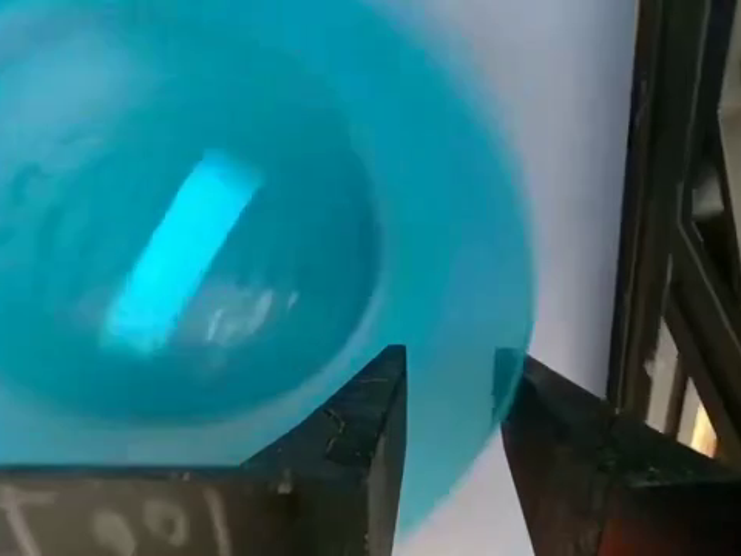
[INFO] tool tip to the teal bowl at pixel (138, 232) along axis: 3.6 cm
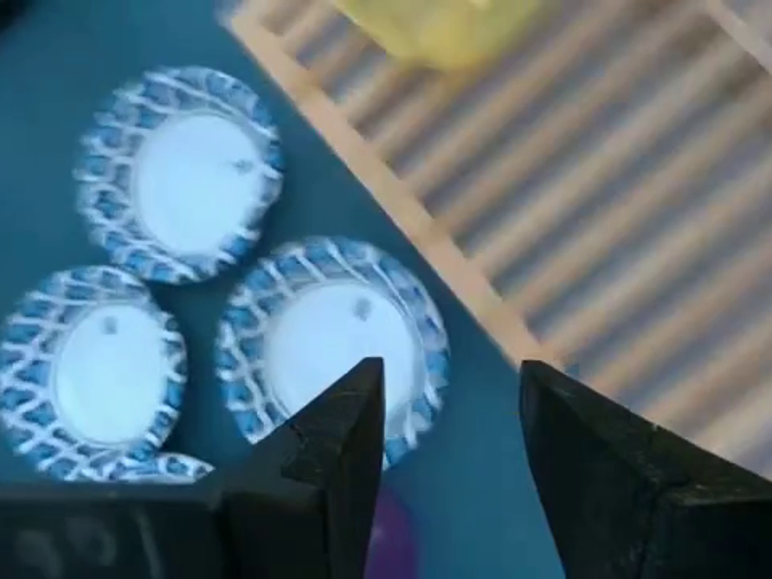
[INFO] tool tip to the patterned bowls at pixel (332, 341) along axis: 29.6 cm
